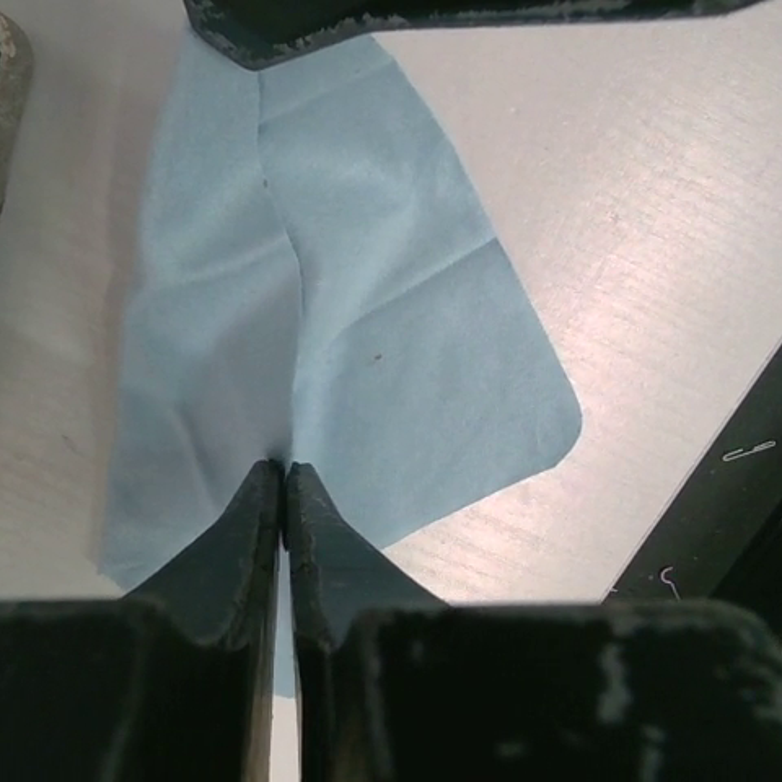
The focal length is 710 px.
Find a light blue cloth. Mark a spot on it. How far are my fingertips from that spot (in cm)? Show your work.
Where the fingertips would meet: at (282, 478), depth ≈ 14.9 cm
Light blue cloth: at (336, 346), depth ≈ 15.2 cm
Ahead = object depth − fingertip depth = 15.2 − 14.9 = 0.3 cm
Right of the fingertips ≈ 1.2 cm
Down from the fingertips ≈ -2.8 cm
Distance = √(ahead² + right² + down²) = √(0.3² + 1.2² + (-2.8)²) = 3.1 cm
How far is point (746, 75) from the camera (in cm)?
13.4
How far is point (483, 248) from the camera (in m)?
0.147
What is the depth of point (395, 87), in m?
0.138
